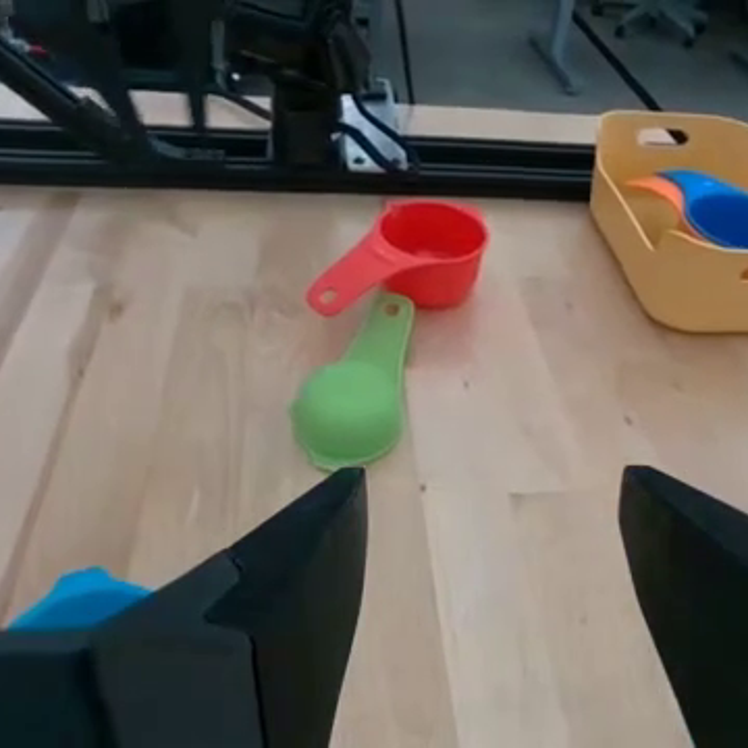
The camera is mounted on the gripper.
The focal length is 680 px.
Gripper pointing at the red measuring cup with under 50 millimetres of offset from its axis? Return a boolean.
True
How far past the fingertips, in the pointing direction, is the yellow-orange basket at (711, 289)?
333 millimetres.
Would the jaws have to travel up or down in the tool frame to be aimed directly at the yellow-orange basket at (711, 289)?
Down.
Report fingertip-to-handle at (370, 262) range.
324 millimetres.
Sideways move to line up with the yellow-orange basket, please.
Right 174 millimetres.
